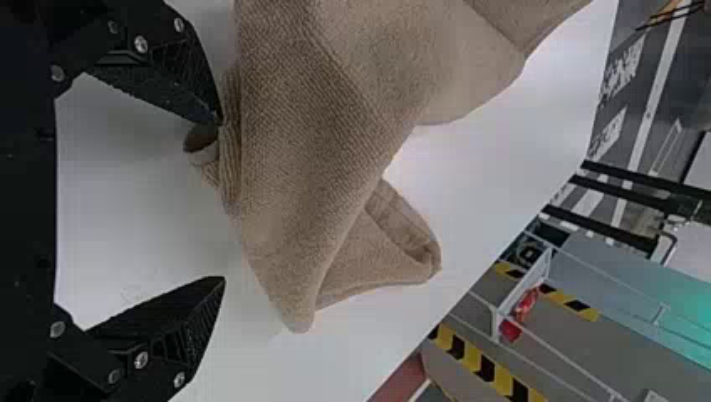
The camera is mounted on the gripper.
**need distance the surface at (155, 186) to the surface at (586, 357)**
Around 2.26m

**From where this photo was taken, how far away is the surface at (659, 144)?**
Around 4.61m

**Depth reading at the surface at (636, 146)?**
Around 3.96m

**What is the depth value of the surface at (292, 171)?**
Around 0.21m

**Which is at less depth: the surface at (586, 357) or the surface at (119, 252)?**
The surface at (119, 252)

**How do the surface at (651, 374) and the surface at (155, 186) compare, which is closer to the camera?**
The surface at (155, 186)

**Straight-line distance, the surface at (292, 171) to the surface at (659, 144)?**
Around 5.90m

